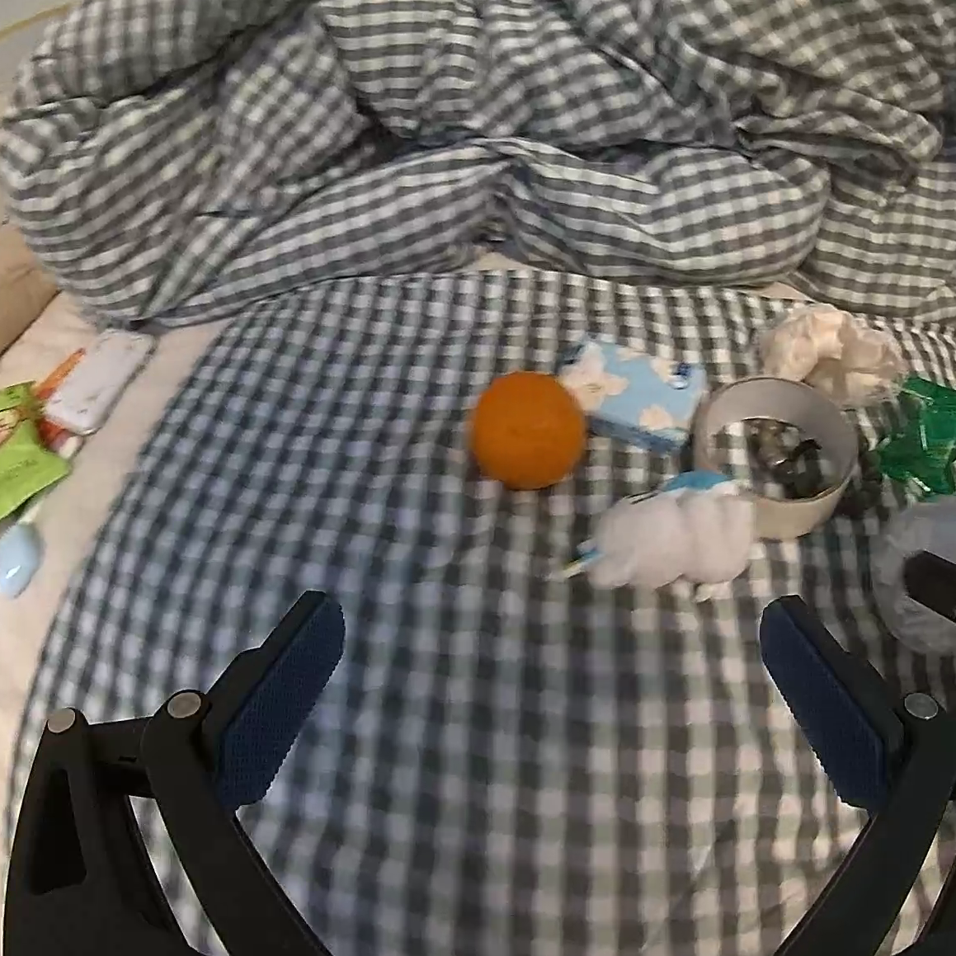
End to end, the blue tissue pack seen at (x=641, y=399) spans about 0.07 metres.
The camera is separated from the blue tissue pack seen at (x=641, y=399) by 0.26 metres.
